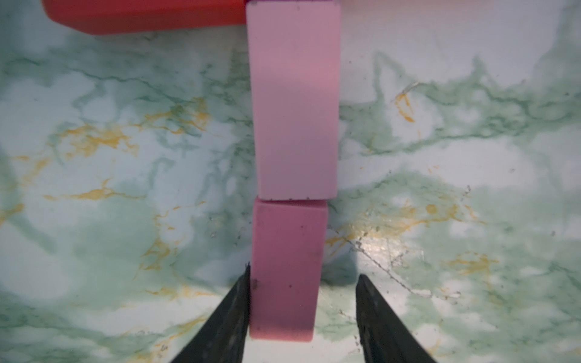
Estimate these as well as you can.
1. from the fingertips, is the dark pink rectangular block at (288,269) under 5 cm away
Yes.
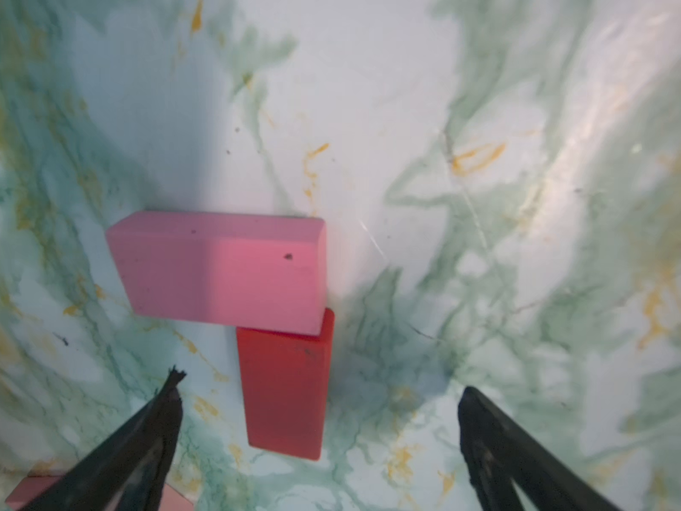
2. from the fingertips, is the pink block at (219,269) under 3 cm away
No.
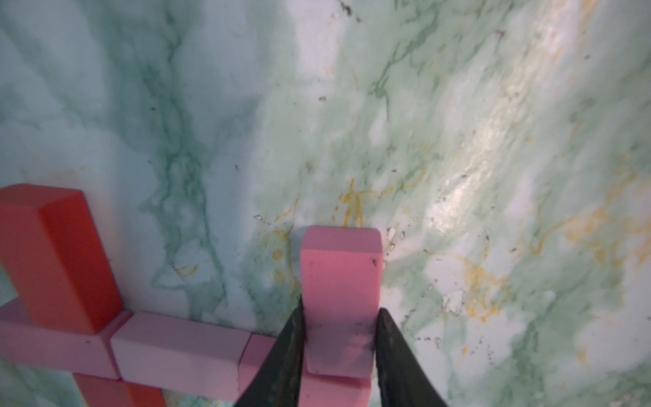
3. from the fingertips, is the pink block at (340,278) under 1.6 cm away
No.
